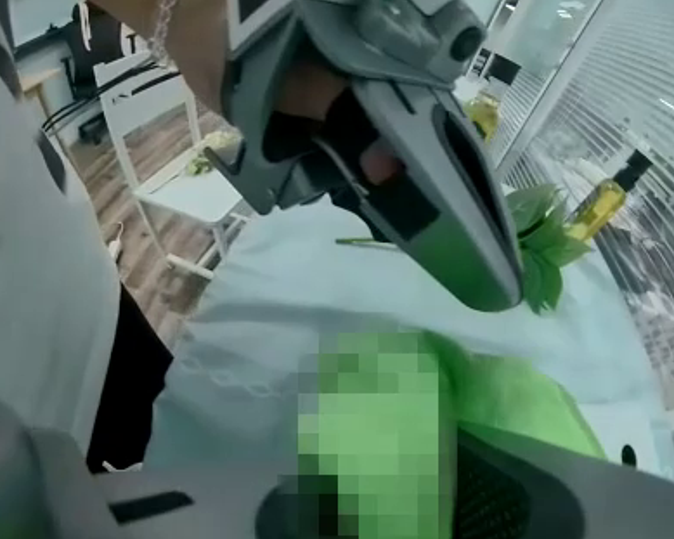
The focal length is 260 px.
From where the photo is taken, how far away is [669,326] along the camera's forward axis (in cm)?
19.2

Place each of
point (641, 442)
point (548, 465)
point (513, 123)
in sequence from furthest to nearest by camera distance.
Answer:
point (513, 123) → point (641, 442) → point (548, 465)

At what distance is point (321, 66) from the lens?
0.249 feet

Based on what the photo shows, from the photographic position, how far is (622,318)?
0.254 meters

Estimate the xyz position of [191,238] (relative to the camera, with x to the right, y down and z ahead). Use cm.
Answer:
(-73.1, -15.8, 133.0)

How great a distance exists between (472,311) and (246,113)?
0.826ft

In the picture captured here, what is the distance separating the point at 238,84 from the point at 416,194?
74mm

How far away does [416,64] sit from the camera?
0.284 ft

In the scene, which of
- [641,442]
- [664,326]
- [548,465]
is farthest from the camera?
[664,326]

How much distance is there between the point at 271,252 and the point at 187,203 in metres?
0.773

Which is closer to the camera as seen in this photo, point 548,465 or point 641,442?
point 548,465

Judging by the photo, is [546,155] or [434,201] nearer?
[434,201]

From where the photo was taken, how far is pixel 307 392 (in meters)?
0.188

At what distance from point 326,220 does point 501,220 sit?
0.221 m

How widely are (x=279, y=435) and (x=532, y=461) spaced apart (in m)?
0.163

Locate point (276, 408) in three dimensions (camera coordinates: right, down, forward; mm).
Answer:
(-48, 97, 180)

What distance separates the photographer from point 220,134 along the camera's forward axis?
1.001 m

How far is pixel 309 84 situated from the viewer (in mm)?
84

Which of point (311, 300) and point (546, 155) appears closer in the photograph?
point (311, 300)

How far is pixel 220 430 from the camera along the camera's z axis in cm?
16.7

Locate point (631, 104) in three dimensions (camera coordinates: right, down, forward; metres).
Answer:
(0.650, -0.437, 0.315)

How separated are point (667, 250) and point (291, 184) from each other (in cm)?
64.0

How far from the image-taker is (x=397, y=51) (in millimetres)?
77
